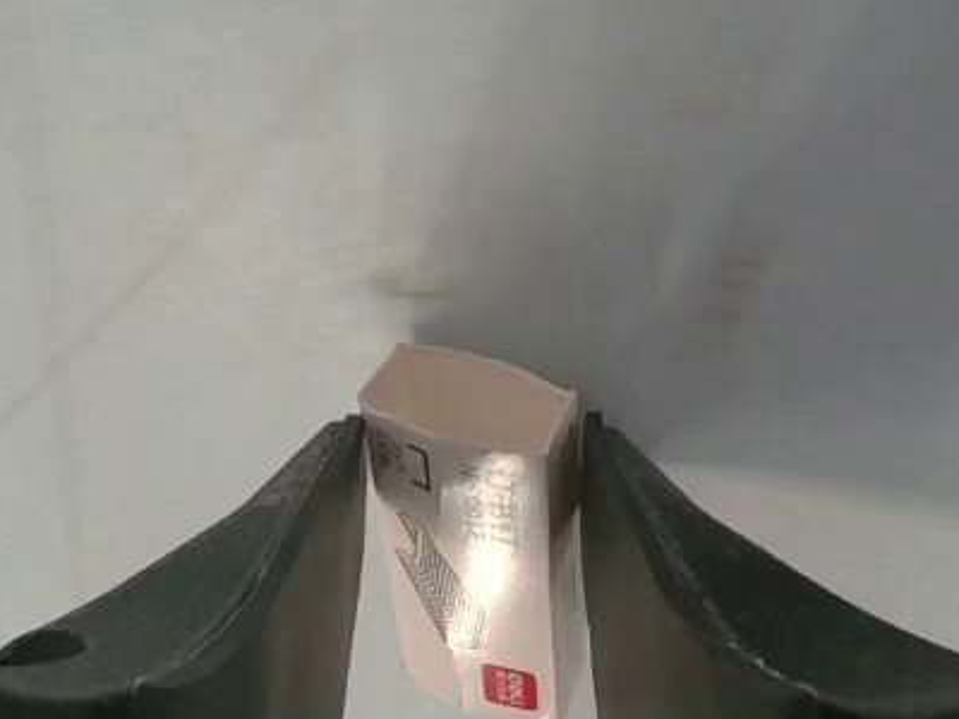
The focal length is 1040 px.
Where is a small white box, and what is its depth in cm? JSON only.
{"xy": [468, 420], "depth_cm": 13.6}
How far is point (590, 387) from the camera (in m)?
0.149
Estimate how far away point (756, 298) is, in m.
0.133
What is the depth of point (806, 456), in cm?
14.1
